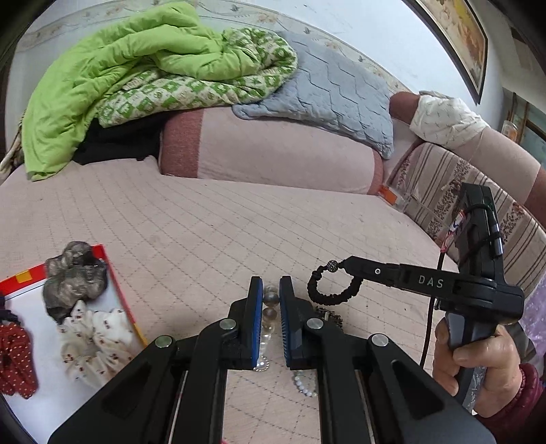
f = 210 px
The grey pillow at pixel column 328, row 89 is more remote from the camera than the spot at column 156, row 301 by 34 centimeters.
As far as I can tell, the pink bolster at pixel column 266, row 150 is 54 centimeters from the camera.
The picture puts the spot at column 375, row 174 at a depth of 74 centimeters.
The picture puts the red-edged box at pixel column 116, row 294 at a depth of 18 centimeters.
